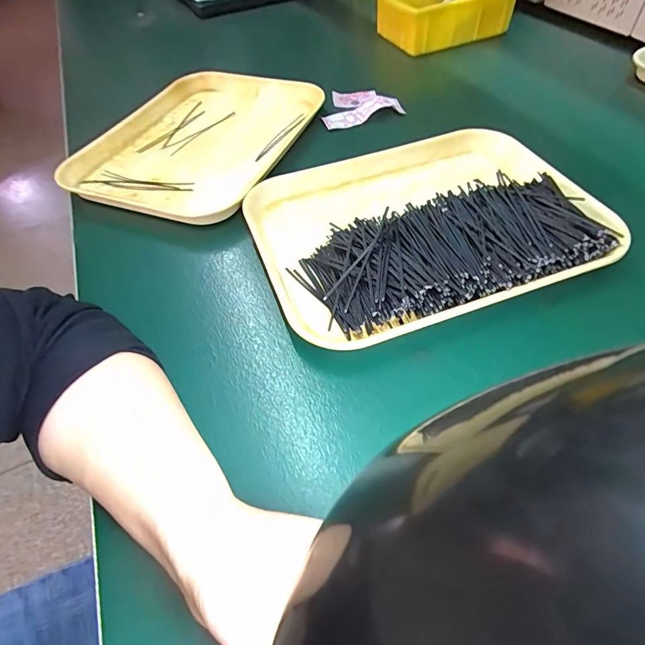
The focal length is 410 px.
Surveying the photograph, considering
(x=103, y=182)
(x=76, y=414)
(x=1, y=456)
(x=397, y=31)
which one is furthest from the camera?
(x=1, y=456)

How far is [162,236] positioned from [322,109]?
26.1 cm

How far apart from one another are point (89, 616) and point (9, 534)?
2.838ft

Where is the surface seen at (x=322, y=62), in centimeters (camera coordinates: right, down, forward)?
(-0.1, -69.5, 109.4)

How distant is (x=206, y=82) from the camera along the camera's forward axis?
58.7 cm

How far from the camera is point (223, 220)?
1.364ft

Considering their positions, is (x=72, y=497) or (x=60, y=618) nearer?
(x=60, y=618)

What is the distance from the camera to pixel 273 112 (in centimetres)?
52.6

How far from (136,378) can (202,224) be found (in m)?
0.21

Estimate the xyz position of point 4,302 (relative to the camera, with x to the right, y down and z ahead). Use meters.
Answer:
(-0.191, -0.012, 0.246)

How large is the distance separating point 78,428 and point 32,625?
0.831ft

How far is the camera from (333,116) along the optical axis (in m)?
0.54

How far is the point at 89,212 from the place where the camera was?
462 mm

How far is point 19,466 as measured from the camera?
3.547 ft

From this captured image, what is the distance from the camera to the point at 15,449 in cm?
108.0

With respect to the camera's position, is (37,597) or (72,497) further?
(72,497)

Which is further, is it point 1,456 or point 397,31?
point 1,456

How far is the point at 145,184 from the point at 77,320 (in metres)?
0.27

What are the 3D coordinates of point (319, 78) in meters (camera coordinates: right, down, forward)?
(-0.008, -0.688, 1.154)

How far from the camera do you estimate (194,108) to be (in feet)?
1.87

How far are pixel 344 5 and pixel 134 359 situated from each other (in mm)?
1030

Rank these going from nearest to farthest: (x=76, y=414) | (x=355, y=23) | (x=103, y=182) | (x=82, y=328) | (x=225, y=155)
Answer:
(x=76, y=414) → (x=82, y=328) → (x=103, y=182) → (x=225, y=155) → (x=355, y=23)

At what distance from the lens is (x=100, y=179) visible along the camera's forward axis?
47.9cm
